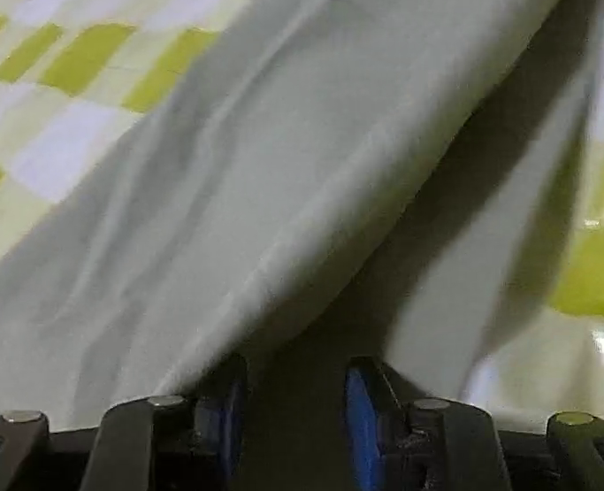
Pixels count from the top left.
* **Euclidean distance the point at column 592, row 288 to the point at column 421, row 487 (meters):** 0.087
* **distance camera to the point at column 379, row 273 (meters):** 0.168
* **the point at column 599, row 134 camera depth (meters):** 0.175
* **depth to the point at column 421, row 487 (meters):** 0.100
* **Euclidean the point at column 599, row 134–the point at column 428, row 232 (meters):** 0.060
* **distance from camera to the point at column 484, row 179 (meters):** 0.176
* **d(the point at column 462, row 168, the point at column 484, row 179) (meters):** 0.007
